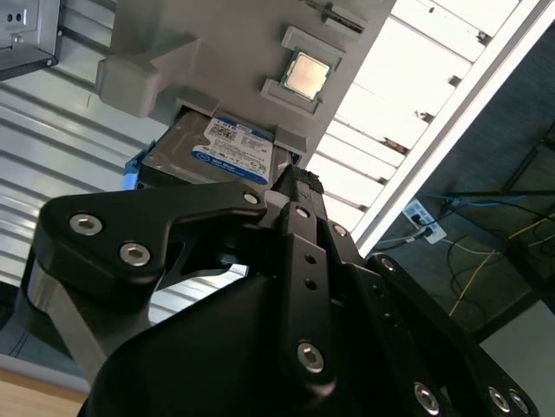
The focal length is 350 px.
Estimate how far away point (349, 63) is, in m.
0.311
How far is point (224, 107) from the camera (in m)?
0.336
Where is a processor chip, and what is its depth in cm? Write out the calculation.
Position in the image: (307, 73)
Opposite edges: (289, 67), (323, 84)
Size in the image = sqrt((323 - 289)**2 + (84 - 67)**2) = 38 px
True size ~ 3.4 cm
Depth = focal length * true size / size in the image = 350 * 3.4 / 38 = 31.3 cm
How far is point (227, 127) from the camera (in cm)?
30.8
